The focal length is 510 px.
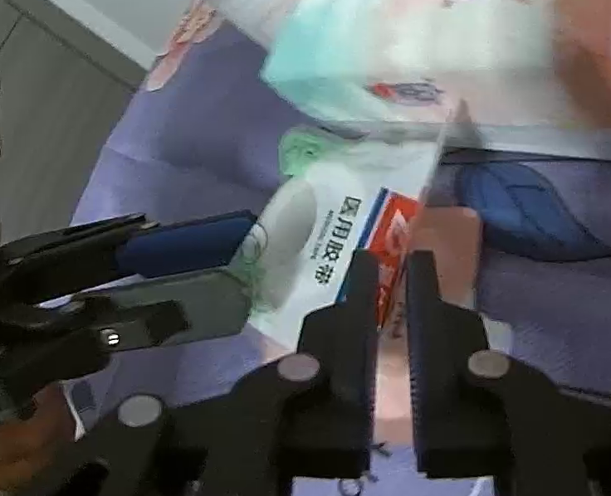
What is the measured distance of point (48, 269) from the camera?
0.189 meters

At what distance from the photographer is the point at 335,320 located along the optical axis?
94mm

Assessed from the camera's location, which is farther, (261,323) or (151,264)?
(151,264)

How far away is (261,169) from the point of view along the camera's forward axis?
25.4 cm

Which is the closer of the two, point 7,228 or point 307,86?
point 307,86

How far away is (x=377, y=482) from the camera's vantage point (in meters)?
0.141

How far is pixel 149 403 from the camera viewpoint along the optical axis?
0.246ft

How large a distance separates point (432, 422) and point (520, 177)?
0.280 feet

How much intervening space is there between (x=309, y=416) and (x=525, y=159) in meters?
0.099

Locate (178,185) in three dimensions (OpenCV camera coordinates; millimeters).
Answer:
(-85, -39, 331)

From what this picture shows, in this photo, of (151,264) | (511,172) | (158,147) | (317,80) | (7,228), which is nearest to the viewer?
(511,172)

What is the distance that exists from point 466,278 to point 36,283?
0.531 ft

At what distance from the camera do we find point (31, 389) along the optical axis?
0.382ft

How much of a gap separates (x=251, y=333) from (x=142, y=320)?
0.081 m

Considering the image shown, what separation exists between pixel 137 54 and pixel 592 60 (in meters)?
1.541

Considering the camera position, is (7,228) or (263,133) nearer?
(263,133)

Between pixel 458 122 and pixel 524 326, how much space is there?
59 millimetres

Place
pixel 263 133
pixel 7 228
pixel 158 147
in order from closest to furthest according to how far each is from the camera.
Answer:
pixel 263 133 → pixel 158 147 → pixel 7 228

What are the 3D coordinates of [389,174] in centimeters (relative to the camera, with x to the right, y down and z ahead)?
(2.3, -2.0, 13.7)

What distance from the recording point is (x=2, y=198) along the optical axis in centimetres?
129.7

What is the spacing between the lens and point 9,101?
1.248m

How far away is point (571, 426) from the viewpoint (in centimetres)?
6.2

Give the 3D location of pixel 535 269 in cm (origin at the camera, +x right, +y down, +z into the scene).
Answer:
(6.0, 0.7, 12.6)
